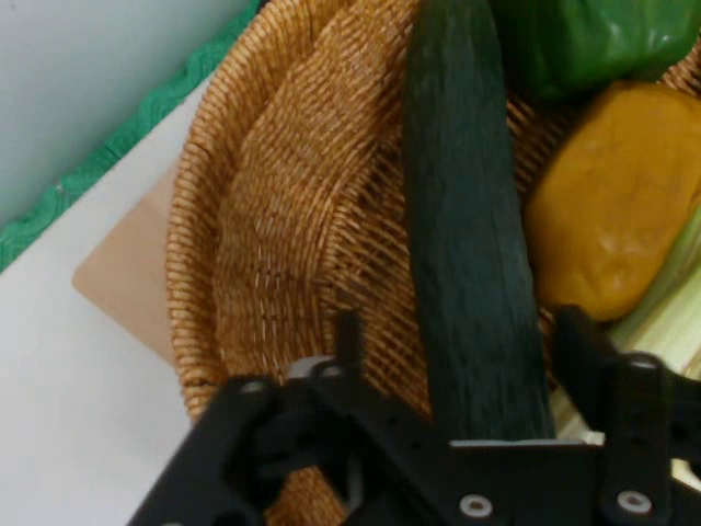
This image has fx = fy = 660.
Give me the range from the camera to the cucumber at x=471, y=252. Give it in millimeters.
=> 206 mm
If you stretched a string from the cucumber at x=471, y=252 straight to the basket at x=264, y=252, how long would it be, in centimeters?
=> 8.5 cm
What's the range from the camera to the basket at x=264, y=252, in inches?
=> 10.0 in
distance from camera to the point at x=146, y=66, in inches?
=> 20.2 in
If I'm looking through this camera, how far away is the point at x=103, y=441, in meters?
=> 0.266 m
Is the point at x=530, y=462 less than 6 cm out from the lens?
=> no
